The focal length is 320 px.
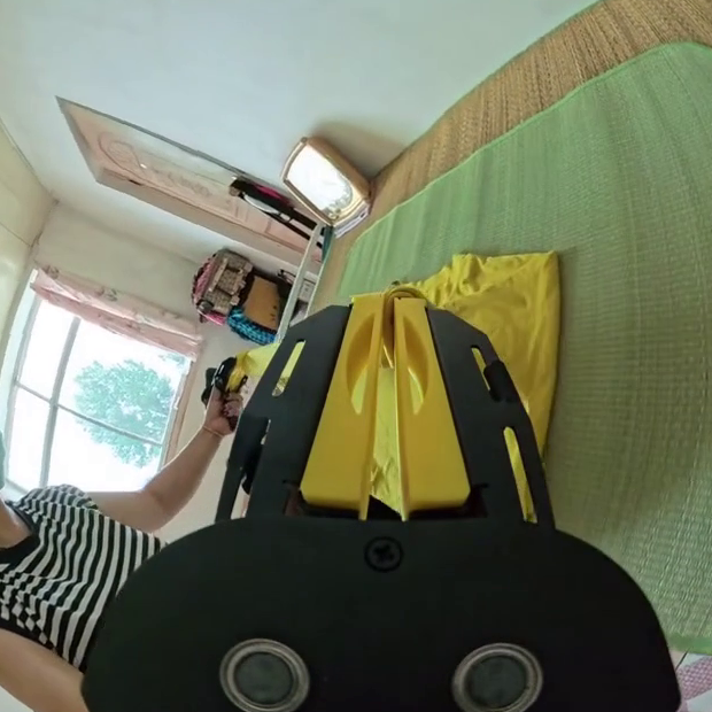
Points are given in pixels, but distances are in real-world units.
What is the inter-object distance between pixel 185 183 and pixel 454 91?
65.25 inches

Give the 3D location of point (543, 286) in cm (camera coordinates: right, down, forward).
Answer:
(23.2, -8.1, 35.1)

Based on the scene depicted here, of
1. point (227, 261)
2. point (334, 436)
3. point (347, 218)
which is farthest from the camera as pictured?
point (227, 261)

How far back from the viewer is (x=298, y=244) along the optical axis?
7.093ft

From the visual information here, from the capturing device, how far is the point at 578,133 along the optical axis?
12.90 inches

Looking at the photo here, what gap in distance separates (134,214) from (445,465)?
3.029m

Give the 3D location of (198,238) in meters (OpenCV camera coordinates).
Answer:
(-1.295, -0.899, 2.341)

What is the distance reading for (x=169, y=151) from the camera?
4.183ft

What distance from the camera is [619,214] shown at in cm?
26.9

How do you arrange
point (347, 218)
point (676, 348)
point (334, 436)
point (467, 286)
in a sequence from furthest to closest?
1. point (347, 218)
2. point (467, 286)
3. point (676, 348)
4. point (334, 436)

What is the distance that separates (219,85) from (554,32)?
40.74 inches

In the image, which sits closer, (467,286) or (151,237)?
(467,286)

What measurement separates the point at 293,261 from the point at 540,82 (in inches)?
84.48

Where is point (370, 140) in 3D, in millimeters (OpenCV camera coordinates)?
(36, -723, 940)

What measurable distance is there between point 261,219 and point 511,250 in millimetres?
1815

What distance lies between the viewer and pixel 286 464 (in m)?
0.070

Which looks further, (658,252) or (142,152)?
(142,152)

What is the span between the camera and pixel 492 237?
475 millimetres

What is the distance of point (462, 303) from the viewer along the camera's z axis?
487mm

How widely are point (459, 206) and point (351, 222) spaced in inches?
26.87

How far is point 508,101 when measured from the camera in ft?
1.606

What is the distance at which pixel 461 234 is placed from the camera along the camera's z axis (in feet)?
1.817

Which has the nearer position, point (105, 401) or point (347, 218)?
point (347, 218)
